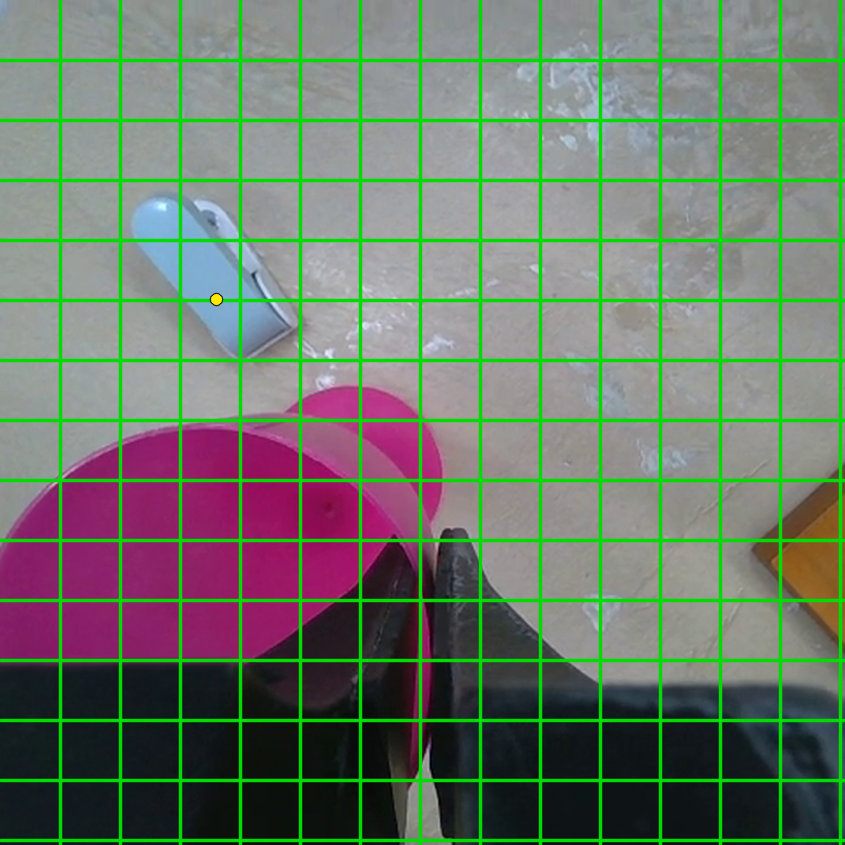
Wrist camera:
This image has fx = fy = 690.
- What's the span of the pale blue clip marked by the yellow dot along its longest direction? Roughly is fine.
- Around 6 cm
